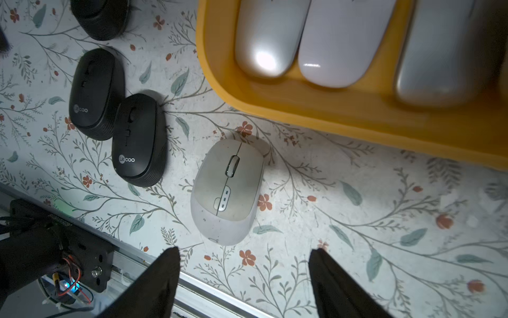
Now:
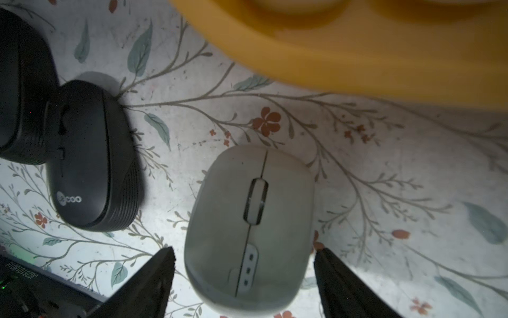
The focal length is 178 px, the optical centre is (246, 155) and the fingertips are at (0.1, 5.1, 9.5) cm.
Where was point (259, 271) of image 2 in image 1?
[230, 200]
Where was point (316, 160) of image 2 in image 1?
[269, 153]
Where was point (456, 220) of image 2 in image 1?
[338, 191]
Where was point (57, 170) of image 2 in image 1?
[122, 142]
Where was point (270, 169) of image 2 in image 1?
[241, 151]
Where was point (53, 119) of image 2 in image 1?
[123, 114]
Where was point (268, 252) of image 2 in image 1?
[236, 190]
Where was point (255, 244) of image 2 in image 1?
[229, 186]
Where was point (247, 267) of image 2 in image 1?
[224, 197]
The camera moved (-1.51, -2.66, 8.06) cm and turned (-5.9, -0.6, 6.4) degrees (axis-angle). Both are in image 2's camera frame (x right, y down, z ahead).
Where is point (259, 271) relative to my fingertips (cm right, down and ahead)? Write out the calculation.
Match in image 1: (230, 200)
Lens distortion: small
Without the rotation = (230, 200) rotated by (5.9, 0.6, -6.4) degrees = (236, 182)
Parallax in y = 182 - 271 = -89 px
Pixels from centre = 182 - 155 = 27 px
Depth = (focal length * move down - pixels from centre * move ahead) / parallax = (178 * (-2.66) - 27 * 8.06) / (-89) = (-473.48 - 217.62) / (-89) = -691.1 / (-89) = 7.8 cm
Right of the camera ~ 0.6 cm
Down from the camera ~ 4.7 cm
Offset = (right, down, depth) - fingertips = (0.6, 4.7, 7.8) - (0.1, 5.1, 9.5) = (0.5, -0.4, -1.7) cm
Would closing now pinch that exact spot? maybe
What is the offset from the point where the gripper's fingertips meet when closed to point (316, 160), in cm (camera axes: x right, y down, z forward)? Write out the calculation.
Match in image 1: (269, 153)
Lens distortion: small
Without the rotation = (269, 153) rotated by (5.9, 0.6, -6.4) degrees = (270, 132)
Parallax in x = 270 - 316 = -46 px
Pixels from centre = 270 - 246 = 24 px
Depth = (focal length * move right - pixels from centre * move ahead) / parallax = (178 * (-1.51) - 24 * 8.06) / (-46) = (-268.78 - 193.44) / (-46) = -462.22 / (-46) = 10.0 cm
Right of the camera = (x - centre x) * depth / focal length = (316 - 246) * 10.0 / 178 = 3.9 cm
Down from the camera = (y - centre y) * depth / focal length = (160 - 155) * 10.0 / 178 = 0.3 cm
Offset = (right, down, depth) - fingertips = (3.9, 0.3, 10.0) - (0.1, 5.1, 9.5) = (3.8, -4.8, 0.5) cm
Would closing now pinch that exact spot? no
